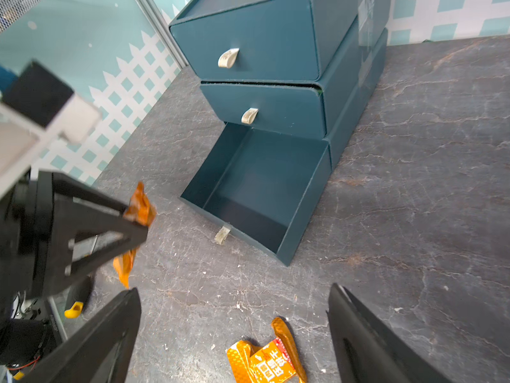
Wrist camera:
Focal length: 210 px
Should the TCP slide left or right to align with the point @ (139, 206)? left
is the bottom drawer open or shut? open
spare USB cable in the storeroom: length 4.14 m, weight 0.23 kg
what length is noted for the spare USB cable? The spare USB cable is noted as 4.14 m long.
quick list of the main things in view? drawer unit, orange wrappers, robot gripper fingers, robot arm, dark marbled surface
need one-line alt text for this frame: A wrist camera view of a small teal drawer unit and shiny orange packets on a grey marbled surface, with a robot arm at the left.
